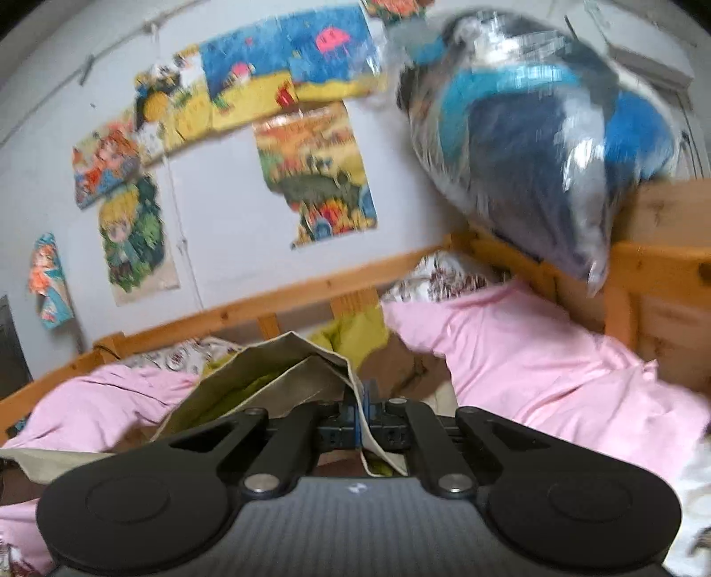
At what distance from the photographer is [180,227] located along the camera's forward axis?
2.676ft

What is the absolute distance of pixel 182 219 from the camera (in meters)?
0.812

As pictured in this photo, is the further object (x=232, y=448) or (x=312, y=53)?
(x=312, y=53)

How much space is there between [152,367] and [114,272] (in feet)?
1.312

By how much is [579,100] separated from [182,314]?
1026 millimetres

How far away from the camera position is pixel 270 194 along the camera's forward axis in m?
0.817

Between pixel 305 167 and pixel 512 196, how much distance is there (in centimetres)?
61.4

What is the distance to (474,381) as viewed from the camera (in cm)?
42.9

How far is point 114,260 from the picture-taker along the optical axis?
0.814 m

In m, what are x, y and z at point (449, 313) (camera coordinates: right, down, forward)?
(0.156, 0.005, 0.548)

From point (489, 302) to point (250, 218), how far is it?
0.643 metres

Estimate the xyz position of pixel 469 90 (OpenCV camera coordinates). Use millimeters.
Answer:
(164, -327, 386)

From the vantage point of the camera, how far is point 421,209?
848mm

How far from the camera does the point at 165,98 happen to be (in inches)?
28.12

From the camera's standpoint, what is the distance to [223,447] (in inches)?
2.61

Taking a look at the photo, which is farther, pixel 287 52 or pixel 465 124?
pixel 287 52

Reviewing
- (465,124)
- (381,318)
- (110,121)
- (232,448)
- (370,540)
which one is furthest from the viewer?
(110,121)

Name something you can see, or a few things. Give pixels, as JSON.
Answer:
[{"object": "wooden headboard", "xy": [658, 275]}]
